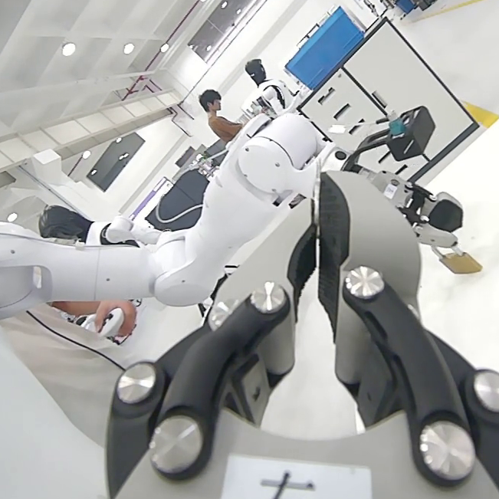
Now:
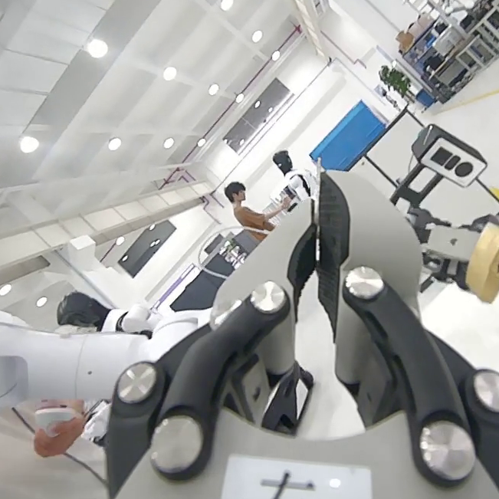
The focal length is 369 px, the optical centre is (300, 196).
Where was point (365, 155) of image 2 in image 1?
[342, 67]
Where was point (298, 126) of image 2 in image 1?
[270, 31]
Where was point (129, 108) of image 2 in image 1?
[83, 8]
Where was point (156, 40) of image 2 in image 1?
out of view
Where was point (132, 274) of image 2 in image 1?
[102, 188]
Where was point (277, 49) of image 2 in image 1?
out of view
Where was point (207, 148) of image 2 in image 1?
[171, 54]
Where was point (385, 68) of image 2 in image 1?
out of view
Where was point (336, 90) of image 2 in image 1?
out of view
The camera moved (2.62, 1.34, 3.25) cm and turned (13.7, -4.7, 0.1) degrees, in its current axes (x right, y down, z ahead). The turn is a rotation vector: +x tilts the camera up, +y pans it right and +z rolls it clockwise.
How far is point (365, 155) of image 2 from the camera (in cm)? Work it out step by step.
Same point in image 1: (342, 67)
Lens distortion: small
With the camera's turn undone = (342, 67) rotated by (-13.7, 4.7, -0.1) degrees = (370, 159)
Shift in x = 370 − 365 = 5 px, too small to triangulate
Depth by eye ≈ 234.1 cm
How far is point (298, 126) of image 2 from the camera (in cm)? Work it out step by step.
Same point in image 1: (270, 31)
Lens distortion: small
With the camera's turn undone = (270, 31) rotated by (-13.7, 4.7, -0.1) degrees = (301, 129)
Shift in x = 301 − 298 = 3 px, too small to triangulate
Depth by eye ≈ 660.1 cm
